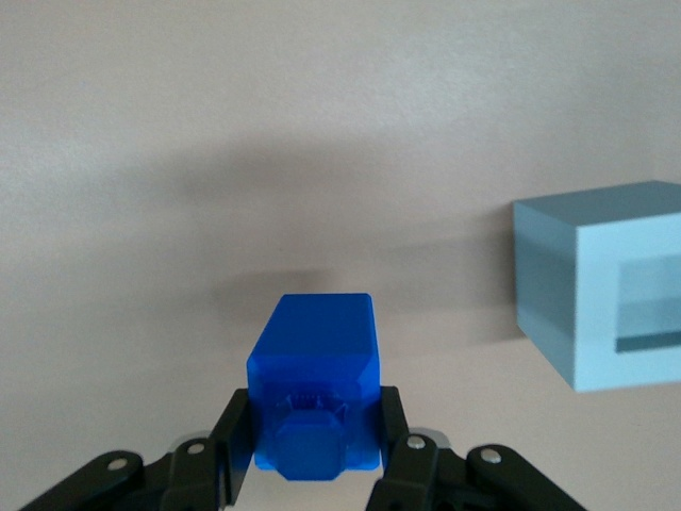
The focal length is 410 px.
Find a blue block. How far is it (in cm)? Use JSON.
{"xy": [599, 250], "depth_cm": 19.2}
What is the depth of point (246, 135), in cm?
25.4
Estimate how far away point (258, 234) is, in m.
0.272
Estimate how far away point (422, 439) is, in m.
0.106
